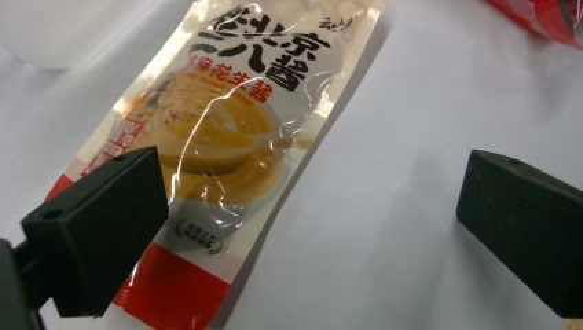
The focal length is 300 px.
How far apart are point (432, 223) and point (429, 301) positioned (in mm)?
26

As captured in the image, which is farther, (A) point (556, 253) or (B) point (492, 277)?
(B) point (492, 277)

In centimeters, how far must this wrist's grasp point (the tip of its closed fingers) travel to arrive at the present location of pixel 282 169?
1.4

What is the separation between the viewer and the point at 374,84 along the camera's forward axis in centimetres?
13.2

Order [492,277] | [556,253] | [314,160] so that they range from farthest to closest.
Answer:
[314,160] > [492,277] > [556,253]

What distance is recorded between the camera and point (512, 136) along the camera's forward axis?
0.113 m

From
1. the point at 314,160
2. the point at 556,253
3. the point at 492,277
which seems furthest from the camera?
the point at 314,160

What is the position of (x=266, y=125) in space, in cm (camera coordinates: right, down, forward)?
(-1.0, -1.5, 11.7)

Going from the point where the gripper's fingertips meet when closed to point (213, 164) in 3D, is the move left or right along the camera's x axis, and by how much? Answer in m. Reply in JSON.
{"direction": "left", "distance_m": 0.038}

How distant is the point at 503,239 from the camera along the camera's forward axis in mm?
73

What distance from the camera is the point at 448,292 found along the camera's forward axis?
0.095 meters

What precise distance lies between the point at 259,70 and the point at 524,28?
4.74 inches

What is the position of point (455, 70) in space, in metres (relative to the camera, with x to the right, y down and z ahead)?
(0.071, -0.041, 0.129)

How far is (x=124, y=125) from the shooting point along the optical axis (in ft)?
0.409

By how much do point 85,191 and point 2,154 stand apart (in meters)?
0.131

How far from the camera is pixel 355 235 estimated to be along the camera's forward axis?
0.351 feet

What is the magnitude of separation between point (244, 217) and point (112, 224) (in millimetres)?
48

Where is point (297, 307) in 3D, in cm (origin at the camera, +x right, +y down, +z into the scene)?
(0.2, 4.8, 10.0)

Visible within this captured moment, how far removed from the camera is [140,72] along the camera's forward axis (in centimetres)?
15.7

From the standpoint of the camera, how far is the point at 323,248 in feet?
0.350

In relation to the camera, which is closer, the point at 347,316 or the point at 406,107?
the point at 347,316

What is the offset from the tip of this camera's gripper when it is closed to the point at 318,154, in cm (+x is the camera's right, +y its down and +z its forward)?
(0.1, -0.6, 1.1)

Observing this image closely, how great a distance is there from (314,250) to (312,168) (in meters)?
0.032

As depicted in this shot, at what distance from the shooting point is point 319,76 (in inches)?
4.95

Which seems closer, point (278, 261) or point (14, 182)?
point (278, 261)

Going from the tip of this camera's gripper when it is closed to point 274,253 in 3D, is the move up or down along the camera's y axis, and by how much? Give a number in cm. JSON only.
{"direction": "down", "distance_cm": 3.0}

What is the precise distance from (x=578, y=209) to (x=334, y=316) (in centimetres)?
7.1
